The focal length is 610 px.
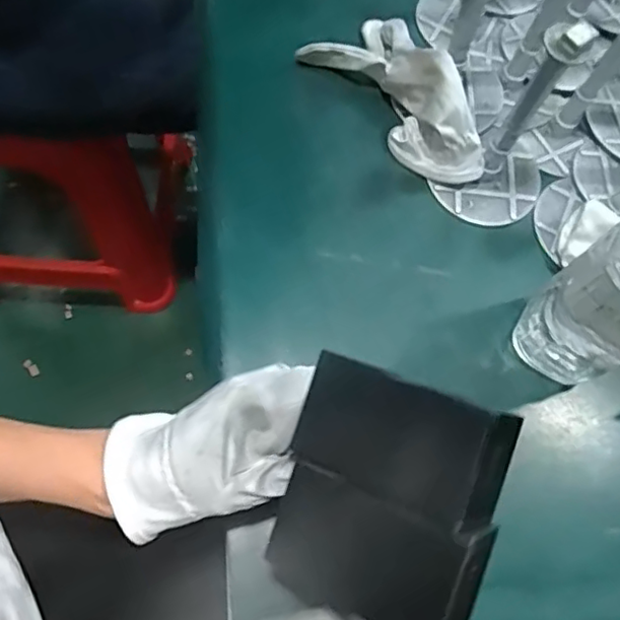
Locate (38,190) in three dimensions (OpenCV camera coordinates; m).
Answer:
(-0.579, -0.255, 1.306)

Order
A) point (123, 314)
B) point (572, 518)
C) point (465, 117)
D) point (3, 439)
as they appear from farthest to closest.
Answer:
point (123, 314)
point (465, 117)
point (572, 518)
point (3, 439)

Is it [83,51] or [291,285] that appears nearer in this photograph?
[291,285]

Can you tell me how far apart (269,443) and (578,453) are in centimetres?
24.1

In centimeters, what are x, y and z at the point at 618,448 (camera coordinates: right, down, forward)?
(22.1, 9.9, 43.7)

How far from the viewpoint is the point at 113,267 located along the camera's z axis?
107.5 cm

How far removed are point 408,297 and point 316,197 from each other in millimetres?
107

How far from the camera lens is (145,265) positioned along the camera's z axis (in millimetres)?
1103

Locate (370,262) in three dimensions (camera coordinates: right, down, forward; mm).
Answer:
(46, -36, 467)

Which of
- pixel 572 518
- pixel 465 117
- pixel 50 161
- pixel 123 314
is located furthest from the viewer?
pixel 123 314

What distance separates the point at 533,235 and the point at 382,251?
0.123m

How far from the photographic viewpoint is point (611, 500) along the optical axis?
42.5 centimetres

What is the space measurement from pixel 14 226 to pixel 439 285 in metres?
1.101

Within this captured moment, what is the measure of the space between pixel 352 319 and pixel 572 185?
0.226 m

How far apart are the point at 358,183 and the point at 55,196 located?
1.039 meters

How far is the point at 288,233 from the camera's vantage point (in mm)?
467

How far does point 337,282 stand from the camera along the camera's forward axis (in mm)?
456

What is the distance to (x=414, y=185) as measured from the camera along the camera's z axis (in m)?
0.494

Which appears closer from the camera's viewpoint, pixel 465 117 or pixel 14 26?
pixel 465 117

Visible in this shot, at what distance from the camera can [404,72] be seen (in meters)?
0.482

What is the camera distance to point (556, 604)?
39.6cm

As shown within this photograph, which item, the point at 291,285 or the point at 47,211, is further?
the point at 47,211

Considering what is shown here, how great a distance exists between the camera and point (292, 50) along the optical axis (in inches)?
20.85
